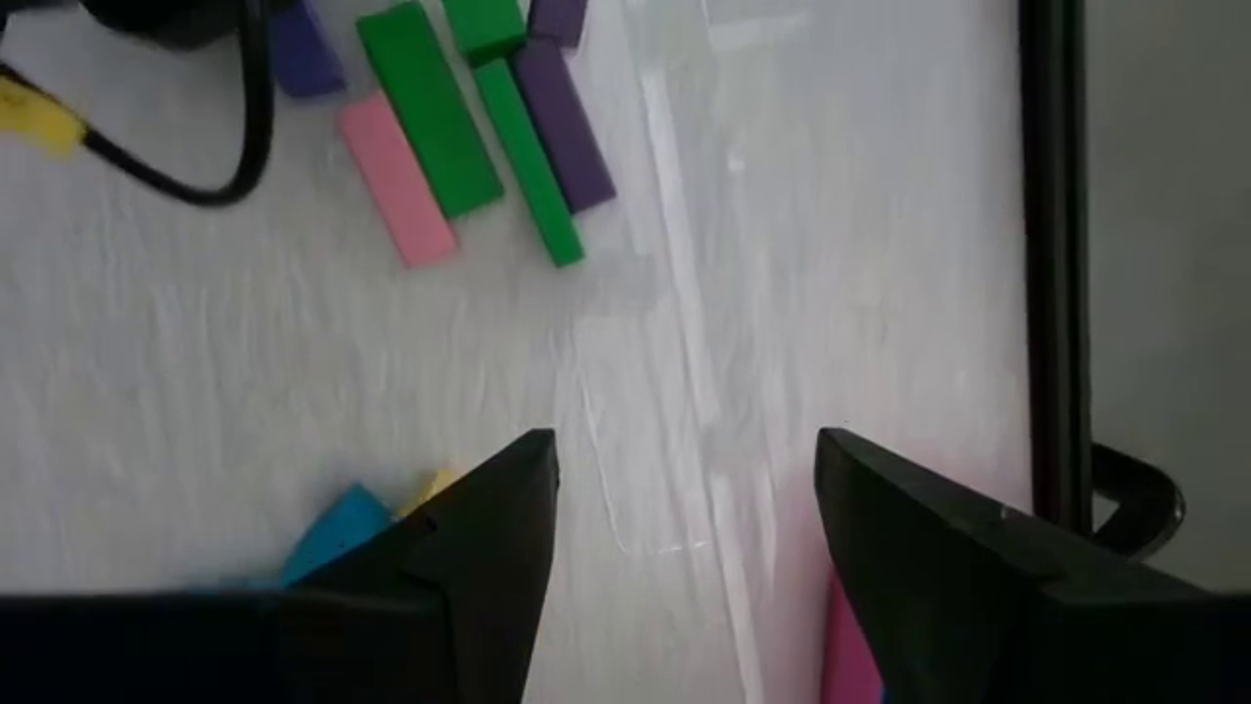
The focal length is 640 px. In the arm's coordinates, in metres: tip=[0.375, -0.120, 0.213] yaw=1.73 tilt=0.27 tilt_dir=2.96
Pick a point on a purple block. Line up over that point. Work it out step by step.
Purple block: at (544, 81)
Spot straight below the gripper: (608, 346)
Offset right in the picture ≈ -0.030 m
Offset up in the picture ≈ 0.120 m
Picture right, in the arm's axes = (cos(yaw), sin(yaw)) = (cos(1.73), sin(1.73)) = (-0.159, 0.987)
Picture up, in the arm's axes = (-sin(yaw), cos(yaw)) = (-0.987, -0.159)
Move = offset right × picture right + offset up × picture up = -0.030 × (-0.159, 0.987) + 0.120 × (-0.987, -0.159) = (-0.114, -0.049) m
Target = tip + move = (0.375, -0.120) + (-0.114, -0.049) = (0.261, -0.169) m
Length of the move = √((-0.114)² + (-0.049)²) = 0.124 m
Lined up before moving (within 0.02 m)? 0.124 ≥ 0.02, so no
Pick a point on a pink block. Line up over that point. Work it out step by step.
Pink block: at (372, 130)
Spot straight below the gripper: (608, 346)
Offset right in the picture ≈ -0.106 m
Offset up in the picture ≈ 0.098 m
Picture right, in the arm's axes = (cos(yaw), sin(yaw)) = (cos(1.73), sin(1.73)) = (-0.159, 0.987)
Picture up, in the arm's axes = (-sin(yaw), cos(yaw)) = (-0.987, -0.159)
Move = offset right × picture right + offset up × picture up = -0.106 × (-0.159, 0.987) + 0.098 × (-0.987, -0.159) = (-0.080, -0.120) m
Target = tip + move = (0.375, -0.120) + (-0.080, -0.120) = (0.295, -0.240) m
Length of the move = √((-0.080)² + (-0.120)²) = 0.144 m
Lined up before moving (within 0.02 m)? 0.144 ≥ 0.02, so no
